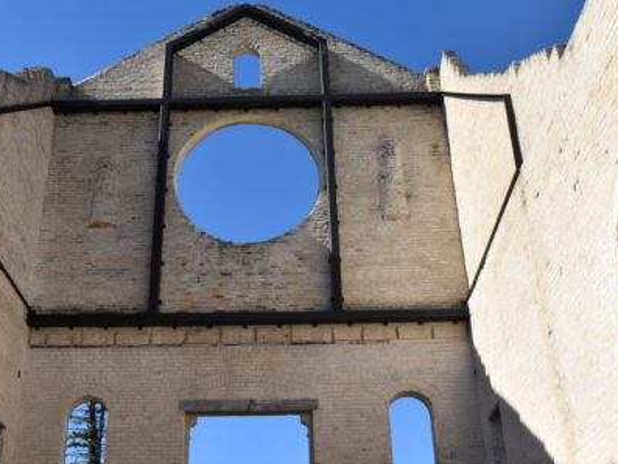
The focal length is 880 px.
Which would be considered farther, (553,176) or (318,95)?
(318,95)

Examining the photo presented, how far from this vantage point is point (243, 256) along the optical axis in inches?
570

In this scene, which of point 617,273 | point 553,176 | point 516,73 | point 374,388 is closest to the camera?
point 617,273

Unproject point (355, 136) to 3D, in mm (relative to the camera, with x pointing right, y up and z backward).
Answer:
(826, 1706, -15609)

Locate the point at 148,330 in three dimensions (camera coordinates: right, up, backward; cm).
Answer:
(-252, -155, -1372)

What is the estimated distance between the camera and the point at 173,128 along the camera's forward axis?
15.6m

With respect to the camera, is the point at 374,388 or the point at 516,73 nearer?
the point at 516,73

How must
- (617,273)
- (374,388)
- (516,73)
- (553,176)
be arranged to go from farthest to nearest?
(374,388), (516,73), (553,176), (617,273)

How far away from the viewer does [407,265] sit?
1445 cm

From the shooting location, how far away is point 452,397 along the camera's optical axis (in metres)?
13.5

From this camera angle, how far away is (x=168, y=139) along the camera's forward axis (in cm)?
1544

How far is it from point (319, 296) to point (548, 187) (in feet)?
17.4

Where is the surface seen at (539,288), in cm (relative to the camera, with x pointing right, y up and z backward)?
(263, -64, -1027)

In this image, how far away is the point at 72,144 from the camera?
15468 millimetres

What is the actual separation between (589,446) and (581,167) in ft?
9.04

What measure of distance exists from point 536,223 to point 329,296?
4710 millimetres

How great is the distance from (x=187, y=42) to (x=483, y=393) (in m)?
8.35

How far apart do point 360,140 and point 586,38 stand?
23.9ft

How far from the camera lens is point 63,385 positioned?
43.8 feet

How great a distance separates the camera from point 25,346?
13.5 metres

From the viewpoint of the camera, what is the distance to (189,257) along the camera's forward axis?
1443cm

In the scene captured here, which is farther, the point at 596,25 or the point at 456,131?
the point at 456,131

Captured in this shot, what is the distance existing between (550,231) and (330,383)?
4955 millimetres
